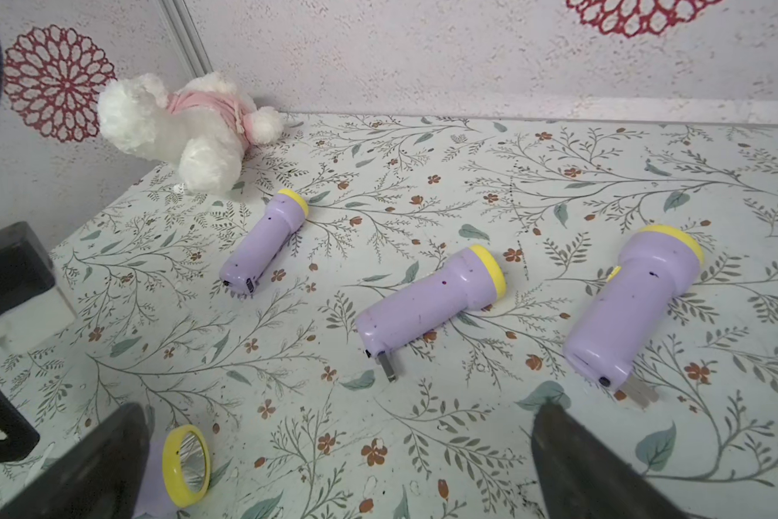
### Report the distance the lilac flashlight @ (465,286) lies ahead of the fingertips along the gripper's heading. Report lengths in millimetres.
189 mm

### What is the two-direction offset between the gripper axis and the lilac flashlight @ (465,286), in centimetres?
Right: 9.5 cm and down: 10.4 cm

